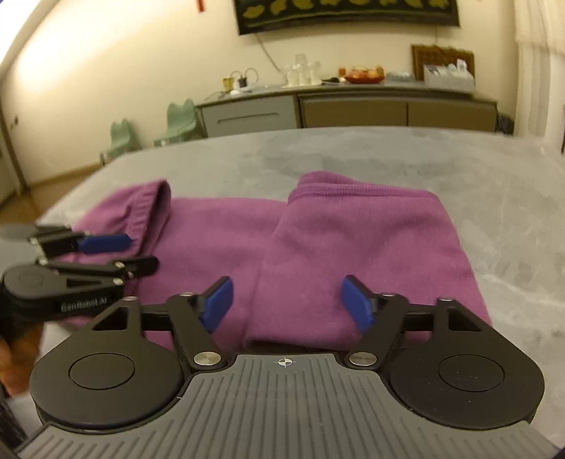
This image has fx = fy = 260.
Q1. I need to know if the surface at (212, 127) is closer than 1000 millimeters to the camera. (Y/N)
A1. N.

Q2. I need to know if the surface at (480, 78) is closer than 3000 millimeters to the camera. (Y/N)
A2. Y.

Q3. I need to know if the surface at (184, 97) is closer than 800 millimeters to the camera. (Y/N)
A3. N.

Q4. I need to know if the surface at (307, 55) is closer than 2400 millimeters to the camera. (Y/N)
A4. Y.

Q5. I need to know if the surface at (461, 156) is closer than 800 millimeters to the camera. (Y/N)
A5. Y.

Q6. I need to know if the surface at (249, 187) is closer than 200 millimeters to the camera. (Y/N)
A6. N.

